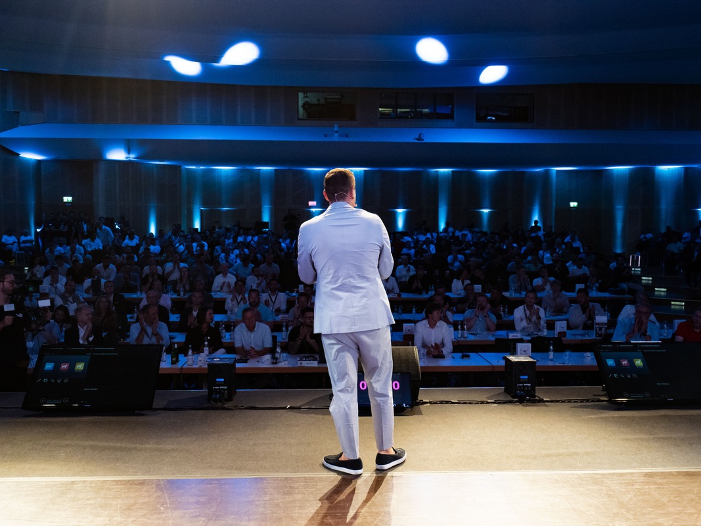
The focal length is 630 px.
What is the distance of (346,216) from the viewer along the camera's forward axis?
2906 millimetres

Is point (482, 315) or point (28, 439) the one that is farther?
point (482, 315)

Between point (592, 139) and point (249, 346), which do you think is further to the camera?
point (592, 139)

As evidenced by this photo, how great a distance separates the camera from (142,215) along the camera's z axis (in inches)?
742

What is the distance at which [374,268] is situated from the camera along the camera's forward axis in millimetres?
2936

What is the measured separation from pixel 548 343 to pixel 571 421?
98.2 inches

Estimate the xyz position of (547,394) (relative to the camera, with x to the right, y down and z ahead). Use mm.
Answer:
(1342, 897, 4290)

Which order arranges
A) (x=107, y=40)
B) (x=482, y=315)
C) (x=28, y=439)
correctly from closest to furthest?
(x=28, y=439) < (x=482, y=315) < (x=107, y=40)

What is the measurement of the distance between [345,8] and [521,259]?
231 inches

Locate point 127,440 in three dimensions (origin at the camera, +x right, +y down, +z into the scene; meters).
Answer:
(-1.19, 0.95, 3.34)

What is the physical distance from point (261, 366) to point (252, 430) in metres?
1.64

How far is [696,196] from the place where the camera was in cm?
1874

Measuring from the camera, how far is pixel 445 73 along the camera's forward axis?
12327mm

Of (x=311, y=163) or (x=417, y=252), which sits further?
(x=311, y=163)

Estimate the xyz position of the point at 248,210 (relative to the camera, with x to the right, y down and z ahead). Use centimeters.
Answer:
(-354, -181, 2185)

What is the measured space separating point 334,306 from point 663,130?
51.1ft

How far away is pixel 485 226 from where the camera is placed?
2205cm

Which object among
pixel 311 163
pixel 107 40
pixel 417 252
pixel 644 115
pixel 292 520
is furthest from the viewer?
pixel 311 163

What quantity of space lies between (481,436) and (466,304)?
194 inches

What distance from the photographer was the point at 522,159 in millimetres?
17737

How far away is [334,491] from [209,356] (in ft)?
9.59

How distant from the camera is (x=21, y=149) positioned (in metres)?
16.0

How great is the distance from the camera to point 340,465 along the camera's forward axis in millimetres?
2918
